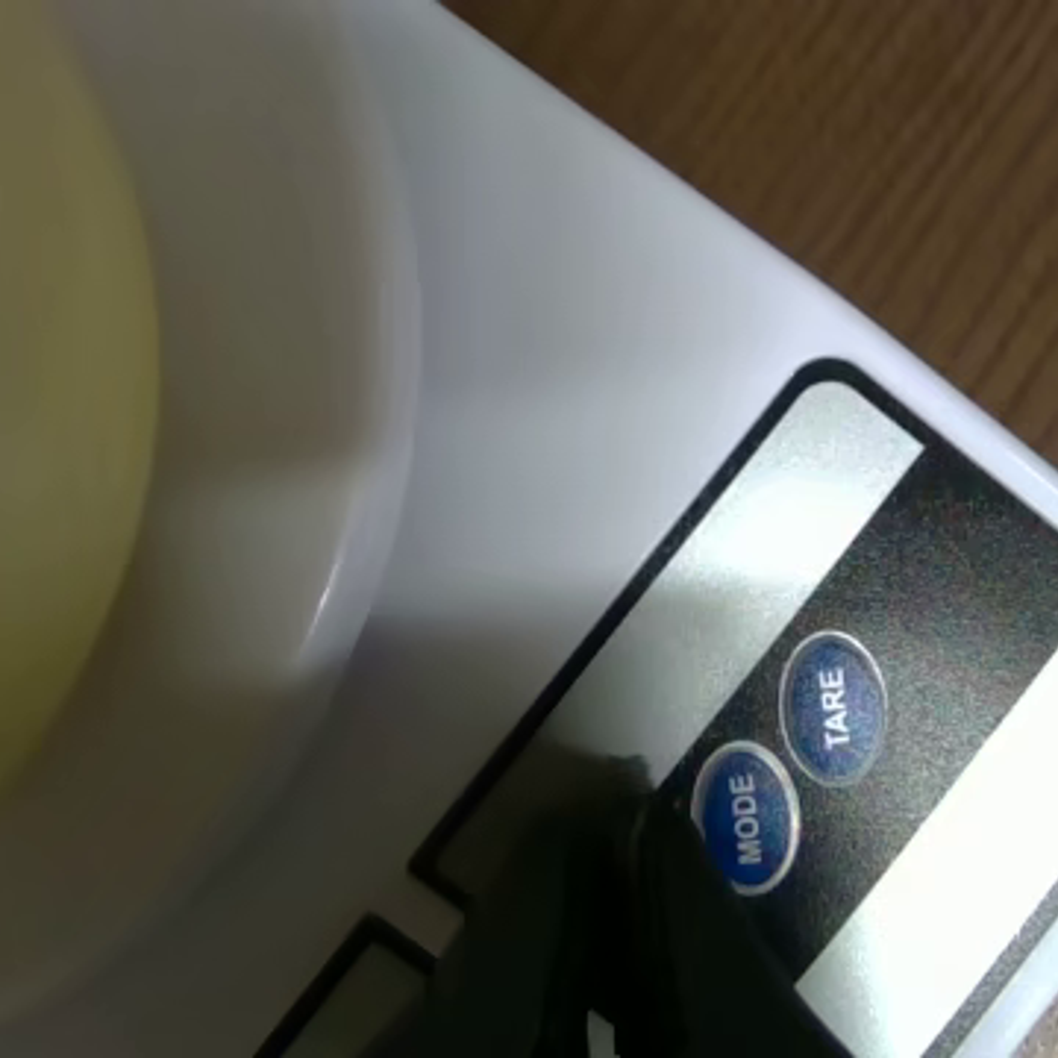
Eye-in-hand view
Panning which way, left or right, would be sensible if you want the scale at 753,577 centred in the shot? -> Right.
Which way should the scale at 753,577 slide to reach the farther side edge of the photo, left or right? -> Left.
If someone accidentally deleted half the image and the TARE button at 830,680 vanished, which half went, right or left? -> Right.
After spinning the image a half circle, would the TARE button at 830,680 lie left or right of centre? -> Left.
